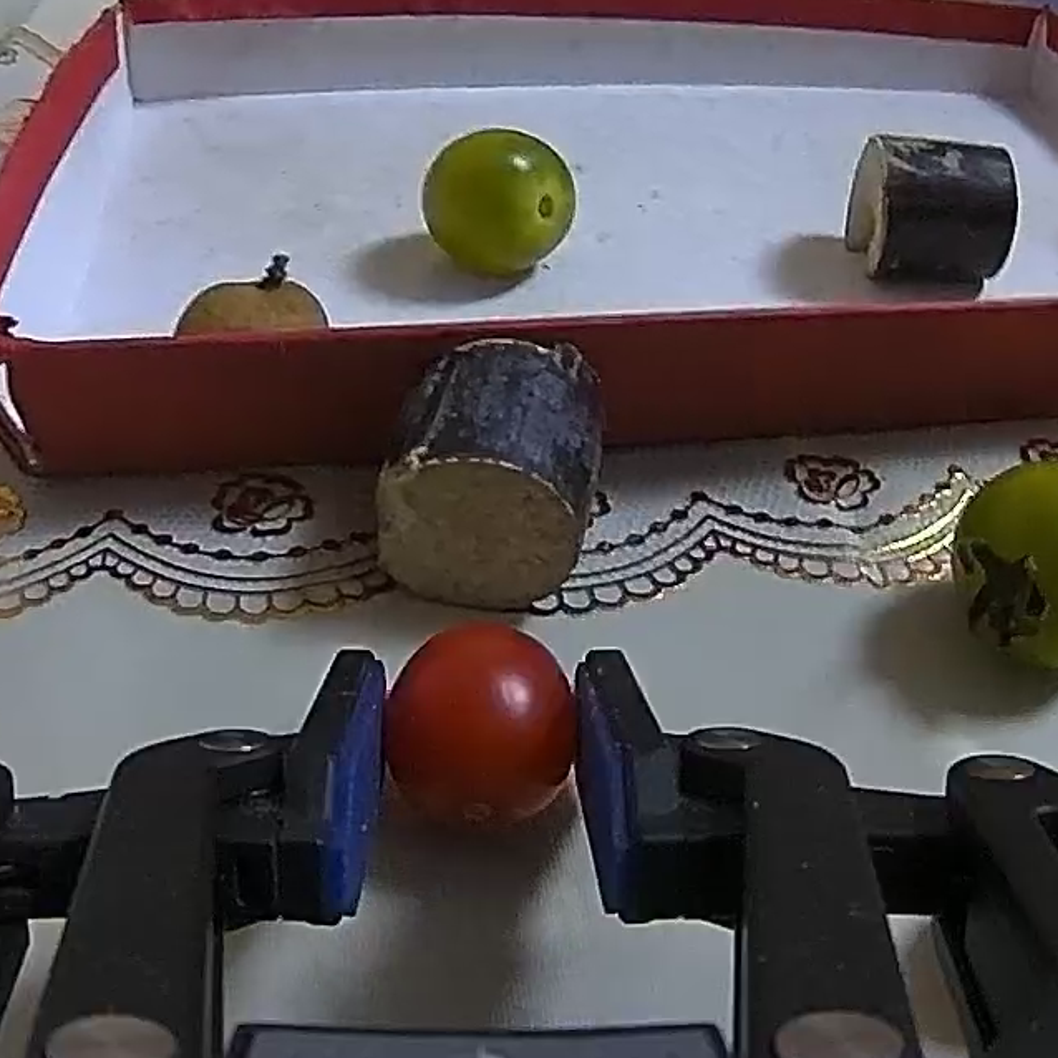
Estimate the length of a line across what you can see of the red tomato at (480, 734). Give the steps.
Physical size ≈ 2.5 cm
Endpoints: (480, 621), (480, 826)
Size in the image = 826 − 621 = 205 px
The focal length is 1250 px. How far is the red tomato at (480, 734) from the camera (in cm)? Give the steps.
Depth = focal length × physical size ÷ size in the image = 1250 × 2.5 ÷ 205 = 15.2 cm
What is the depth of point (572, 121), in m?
0.363
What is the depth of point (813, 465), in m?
0.234
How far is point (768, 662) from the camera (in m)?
0.193
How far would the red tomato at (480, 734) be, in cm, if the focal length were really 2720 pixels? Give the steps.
Depth = focal length × physical size ÷ size in the image = 2720 × 2.5 ÷ 205 = 33.2 cm
